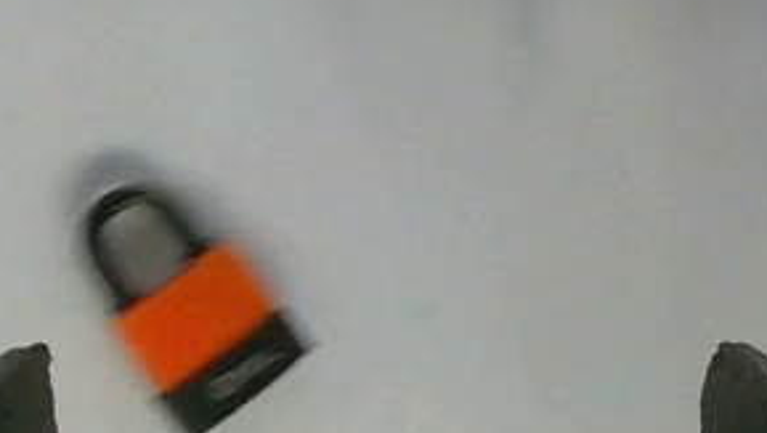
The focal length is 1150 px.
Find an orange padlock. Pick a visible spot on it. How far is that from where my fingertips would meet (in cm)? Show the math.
Where the fingertips would meet: at (375, 381), depth ≈ 14.9 cm
Orange padlock: at (210, 341), depth ≈ 32.9 cm
Ahead = object depth − fingertip depth = 32.9 − 14.9 = 18.0 cm
Right of the fingertips ≈ -4.9 cm
Down from the fingertips ≈ 1.2 cm
Total distance = √(ahead² + right² + down²) = √(18.0² + (-4.9)² + 1.2²) = 18.7 cm
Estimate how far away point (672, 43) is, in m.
0.436
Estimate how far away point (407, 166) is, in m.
0.383
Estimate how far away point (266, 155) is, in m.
0.361
